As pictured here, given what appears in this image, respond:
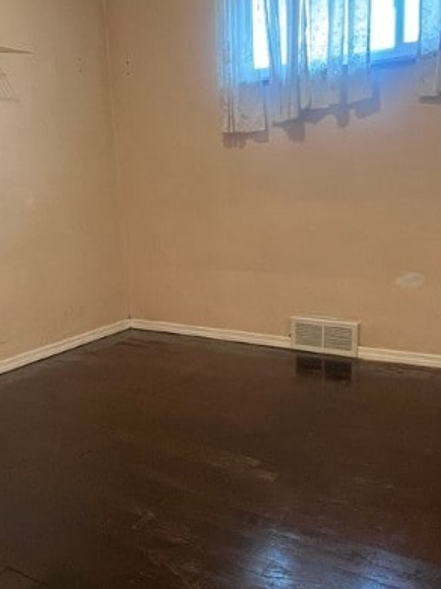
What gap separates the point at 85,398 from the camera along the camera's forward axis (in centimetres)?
263

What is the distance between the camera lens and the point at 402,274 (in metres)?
2.89

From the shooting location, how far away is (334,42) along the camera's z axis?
2747mm

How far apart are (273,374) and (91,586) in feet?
5.43

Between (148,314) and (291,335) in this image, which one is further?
(148,314)

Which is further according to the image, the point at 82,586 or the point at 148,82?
the point at 148,82

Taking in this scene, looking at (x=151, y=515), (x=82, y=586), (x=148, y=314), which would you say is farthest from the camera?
(x=148, y=314)

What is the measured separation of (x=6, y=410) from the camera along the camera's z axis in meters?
2.53

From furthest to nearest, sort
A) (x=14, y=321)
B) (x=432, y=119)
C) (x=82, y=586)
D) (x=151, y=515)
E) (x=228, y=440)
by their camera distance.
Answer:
(x=14, y=321)
(x=432, y=119)
(x=228, y=440)
(x=151, y=515)
(x=82, y=586)

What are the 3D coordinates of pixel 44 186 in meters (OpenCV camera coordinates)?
(-1.07, -0.66, 3.28)

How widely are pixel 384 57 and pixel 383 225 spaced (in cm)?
85

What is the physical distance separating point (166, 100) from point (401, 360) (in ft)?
7.11

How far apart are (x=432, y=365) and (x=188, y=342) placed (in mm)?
1502

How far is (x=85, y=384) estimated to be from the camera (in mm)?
2818

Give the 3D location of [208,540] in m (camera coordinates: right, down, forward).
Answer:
(-0.03, 0.70, 1.51)

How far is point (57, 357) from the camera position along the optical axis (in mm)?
3308

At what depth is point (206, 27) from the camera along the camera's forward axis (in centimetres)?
321

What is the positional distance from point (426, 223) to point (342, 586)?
1990 mm

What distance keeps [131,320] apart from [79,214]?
87 centimetres

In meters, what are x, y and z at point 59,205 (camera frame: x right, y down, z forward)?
(-1.01, -0.55, 3.38)

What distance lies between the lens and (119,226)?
382 cm

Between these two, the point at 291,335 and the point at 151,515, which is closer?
the point at 151,515

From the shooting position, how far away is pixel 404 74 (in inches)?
107
